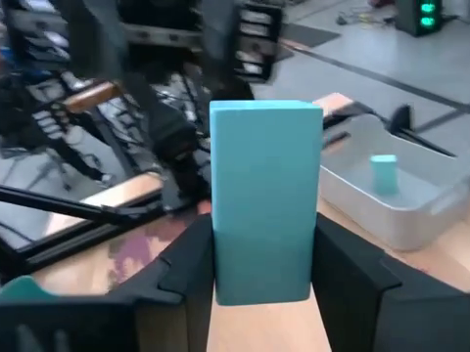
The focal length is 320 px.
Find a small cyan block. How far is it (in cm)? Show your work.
Pixel: (383, 161)
Endpoints: (373, 175), (396, 174)
Apparent size = sqrt((396 - 373)^2 + (175 - 174)^2) = 23 px
Physical size: about 3.0 cm
Depth = focal length * physical size / apparent size = 320 * 3.0 / 23 = 41.7 cm
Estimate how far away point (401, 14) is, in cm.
320.9
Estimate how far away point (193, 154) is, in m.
0.577
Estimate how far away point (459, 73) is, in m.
2.293
